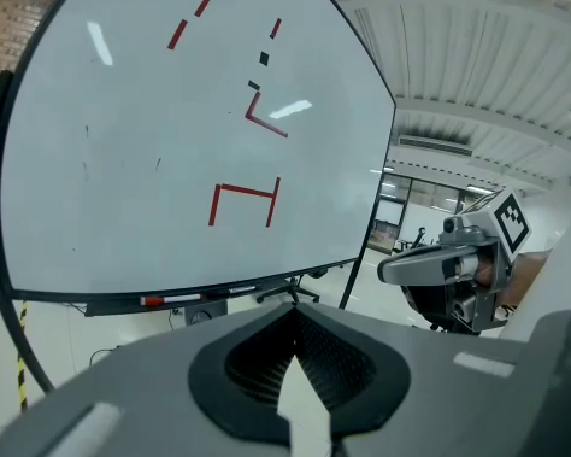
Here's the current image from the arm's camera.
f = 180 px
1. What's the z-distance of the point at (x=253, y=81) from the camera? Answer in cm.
29.2 cm
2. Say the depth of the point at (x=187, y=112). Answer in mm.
244 mm
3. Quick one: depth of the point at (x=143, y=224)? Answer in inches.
10.1 in
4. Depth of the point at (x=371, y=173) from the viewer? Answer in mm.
763 mm
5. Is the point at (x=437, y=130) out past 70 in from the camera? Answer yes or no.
yes
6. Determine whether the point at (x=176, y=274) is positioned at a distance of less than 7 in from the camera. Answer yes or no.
no
